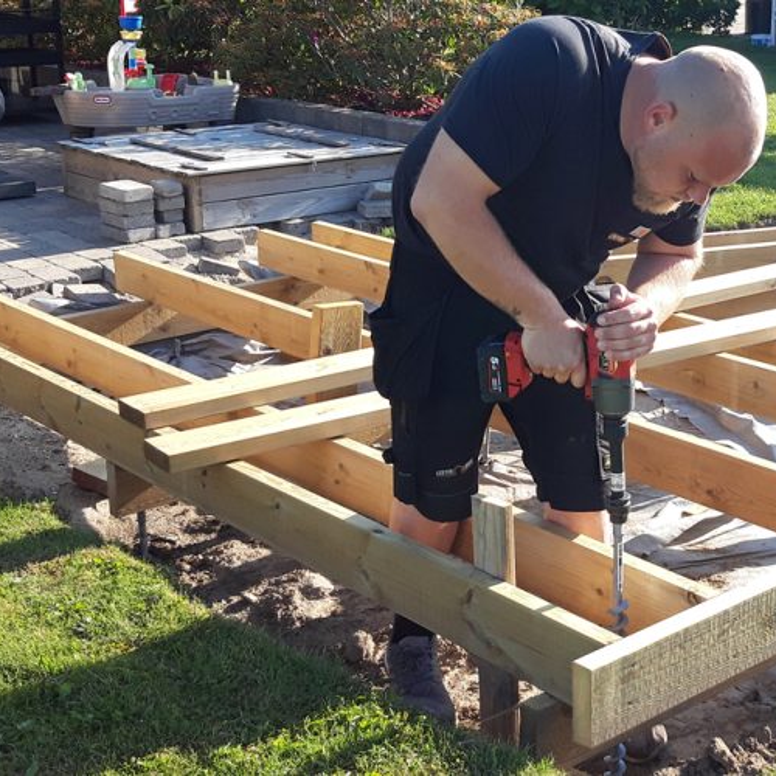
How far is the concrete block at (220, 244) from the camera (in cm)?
727.9
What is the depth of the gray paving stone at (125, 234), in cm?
732.0
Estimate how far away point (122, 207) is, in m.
7.227
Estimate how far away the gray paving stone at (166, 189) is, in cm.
737.5
